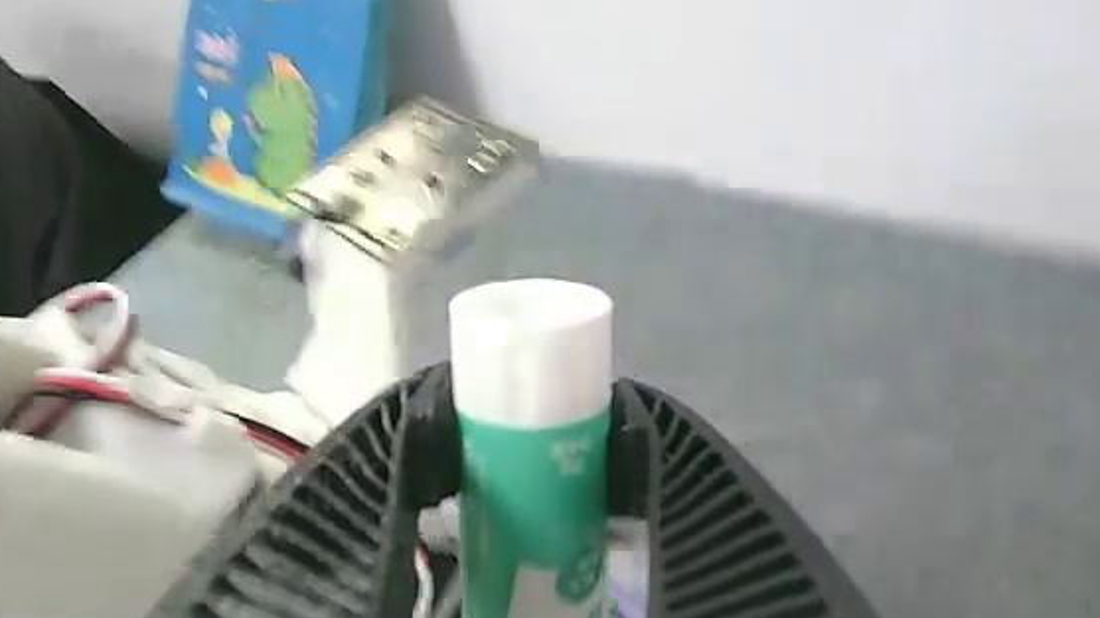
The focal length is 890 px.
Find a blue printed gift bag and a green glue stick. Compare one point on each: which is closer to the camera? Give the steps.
Blue printed gift bag: at (287, 34), depth ~ 64.9 cm
Green glue stick: at (532, 510), depth ~ 11.7 cm
Depths: 11.7 < 64.9
Closer: green glue stick
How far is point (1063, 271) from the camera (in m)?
0.495
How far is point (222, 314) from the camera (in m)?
0.639
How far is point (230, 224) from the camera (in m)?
0.721
